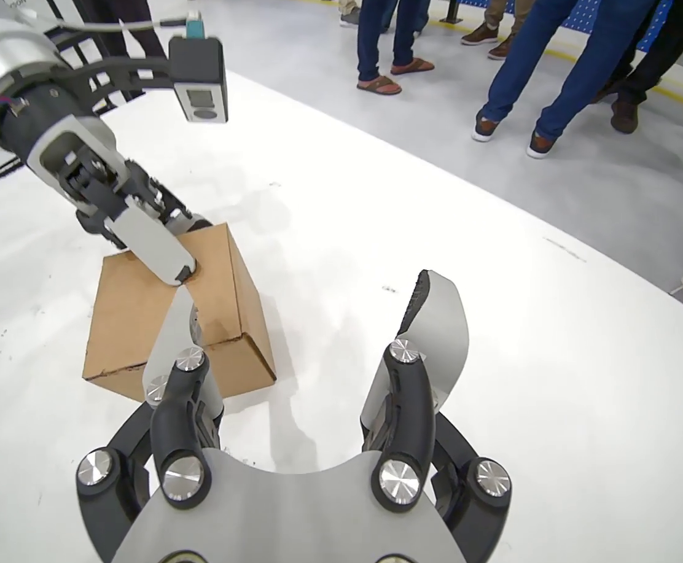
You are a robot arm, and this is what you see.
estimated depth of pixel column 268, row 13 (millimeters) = 2748
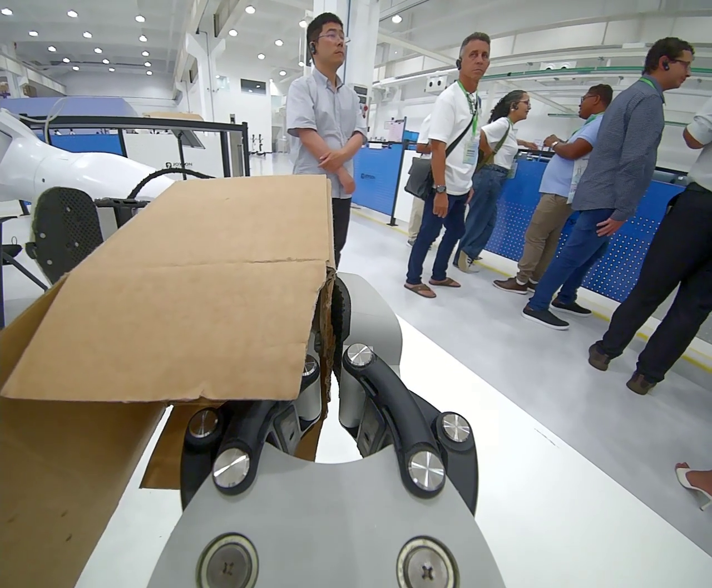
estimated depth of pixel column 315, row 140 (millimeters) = 1210
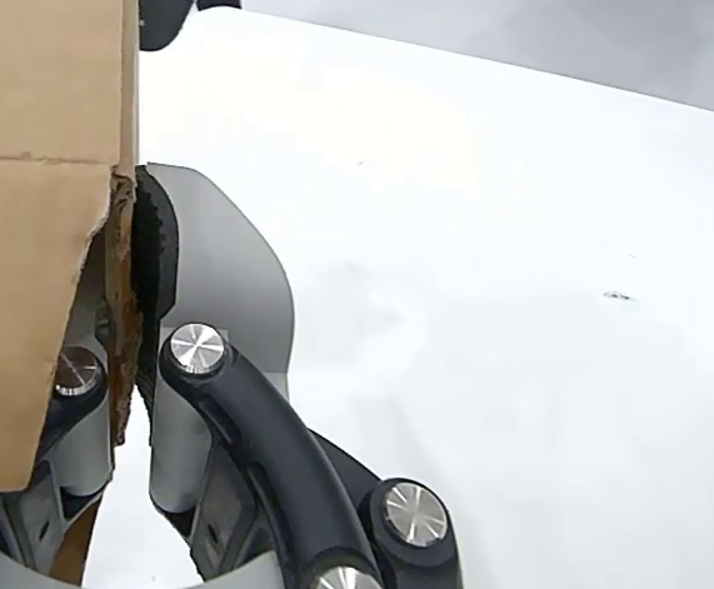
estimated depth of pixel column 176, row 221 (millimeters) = 96
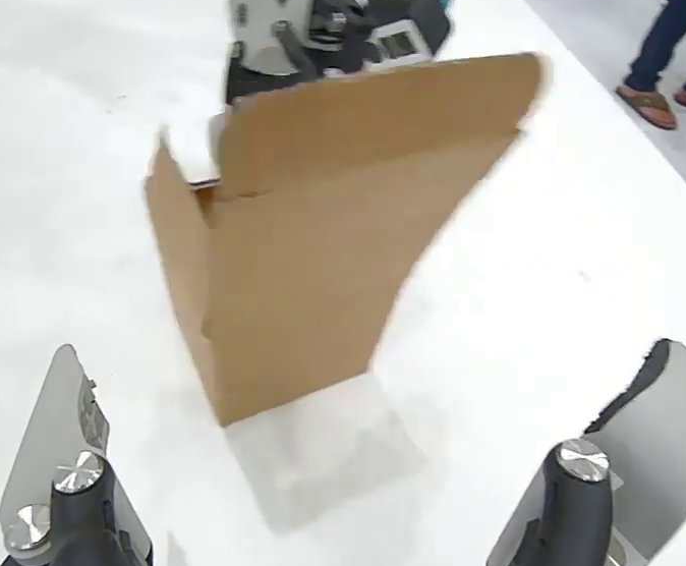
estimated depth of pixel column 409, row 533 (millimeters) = 206
